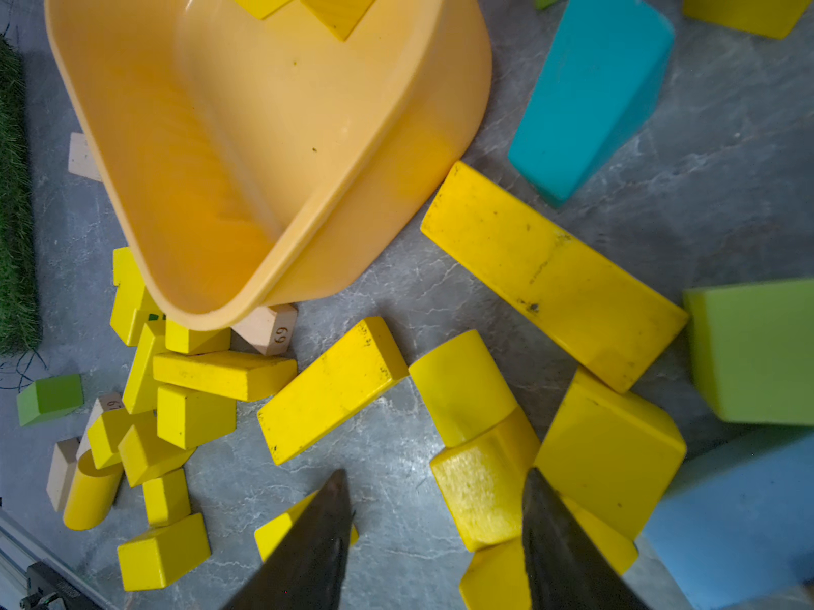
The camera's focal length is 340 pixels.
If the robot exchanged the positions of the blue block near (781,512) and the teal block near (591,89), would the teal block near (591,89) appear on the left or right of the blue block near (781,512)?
Right.
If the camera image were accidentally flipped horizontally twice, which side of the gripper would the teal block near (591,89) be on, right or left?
Right.
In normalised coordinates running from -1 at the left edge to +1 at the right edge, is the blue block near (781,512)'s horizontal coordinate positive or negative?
Positive.
